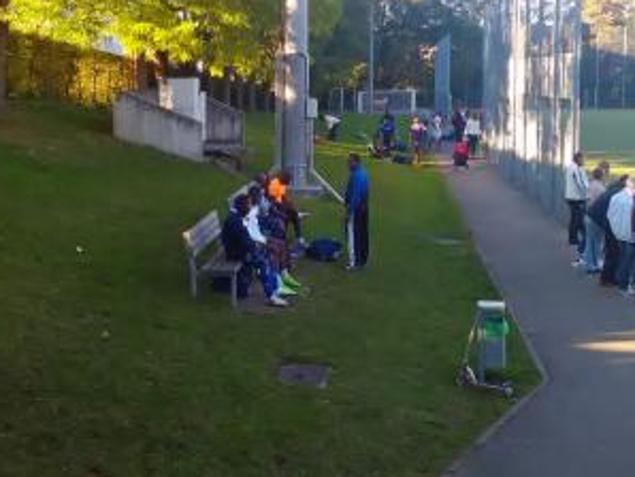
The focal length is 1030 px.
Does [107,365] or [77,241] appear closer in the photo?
[107,365]

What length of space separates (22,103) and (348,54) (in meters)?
43.5

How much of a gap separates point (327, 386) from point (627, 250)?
20.3 ft

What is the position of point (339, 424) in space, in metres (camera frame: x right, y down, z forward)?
(0.16, 1.34, 7.58)

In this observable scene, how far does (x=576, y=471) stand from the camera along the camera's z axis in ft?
22.9

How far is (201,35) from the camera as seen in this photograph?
87.6 ft

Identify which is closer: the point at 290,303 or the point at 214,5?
the point at 290,303

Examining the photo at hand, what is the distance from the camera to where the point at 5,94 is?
72.4 feet

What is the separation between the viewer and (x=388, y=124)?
1433 inches

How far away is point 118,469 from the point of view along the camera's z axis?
6.26 meters

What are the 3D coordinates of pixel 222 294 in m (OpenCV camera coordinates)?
(-1.03, 0.60, 11.19)

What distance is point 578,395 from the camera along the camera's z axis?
28.6ft

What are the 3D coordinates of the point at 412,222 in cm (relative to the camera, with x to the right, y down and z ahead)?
(179, -31, 1944)

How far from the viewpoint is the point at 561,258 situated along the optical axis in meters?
15.7

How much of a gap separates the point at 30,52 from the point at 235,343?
58.7 ft

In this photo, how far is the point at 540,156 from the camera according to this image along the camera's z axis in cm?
2264

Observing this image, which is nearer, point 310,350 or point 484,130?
point 310,350

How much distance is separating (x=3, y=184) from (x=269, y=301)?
4.77 m

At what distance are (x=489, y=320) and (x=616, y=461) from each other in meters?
2.02

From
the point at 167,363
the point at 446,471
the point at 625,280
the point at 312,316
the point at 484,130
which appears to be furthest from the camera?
the point at 484,130

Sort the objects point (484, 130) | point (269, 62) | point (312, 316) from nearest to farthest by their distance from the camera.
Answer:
point (312, 316), point (269, 62), point (484, 130)

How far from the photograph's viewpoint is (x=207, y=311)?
10.3 m

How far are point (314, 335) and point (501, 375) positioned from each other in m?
1.92
